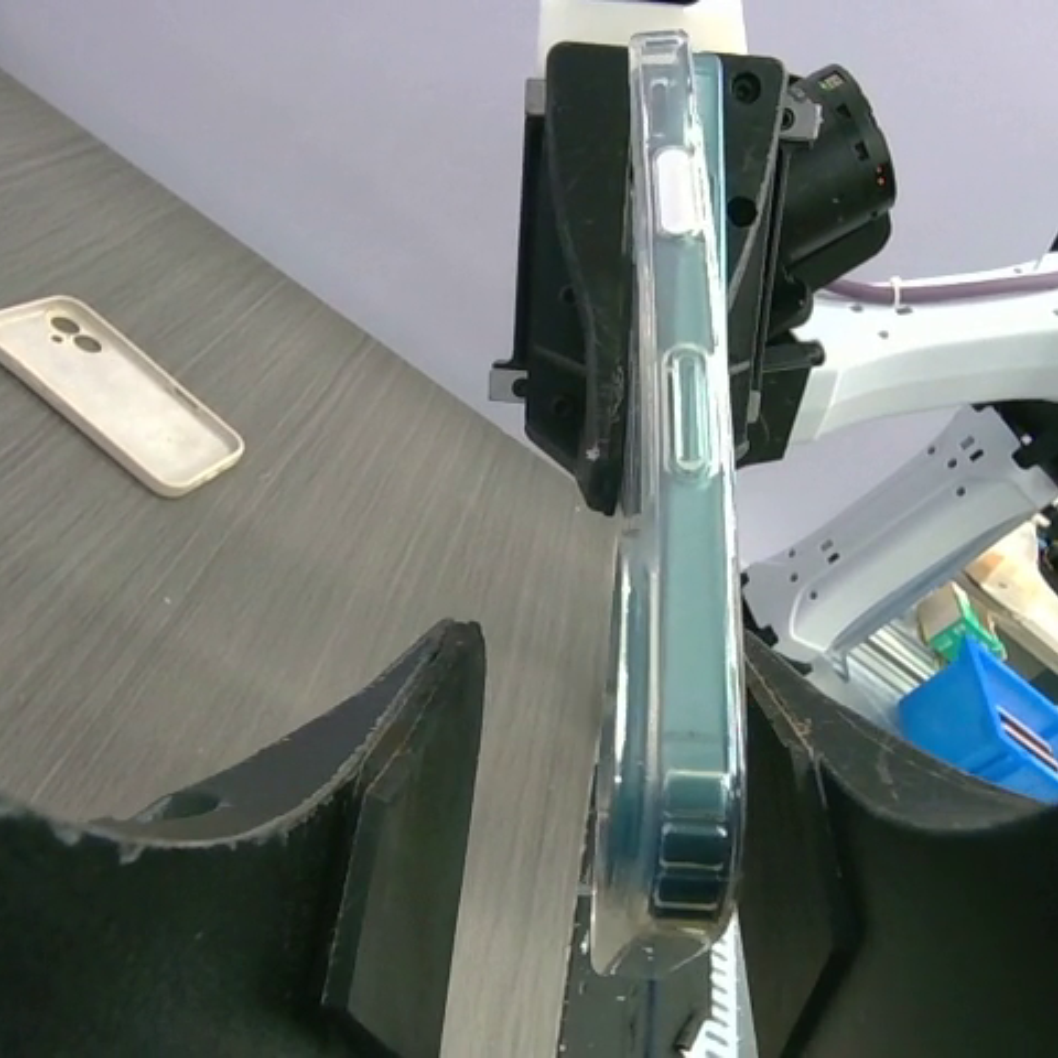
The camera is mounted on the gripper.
Measured from the camera, the phone case at <51, 342> is 52.6 cm away.
The physical length of the phone case at <51, 342> comes to roughly 15.8 cm.
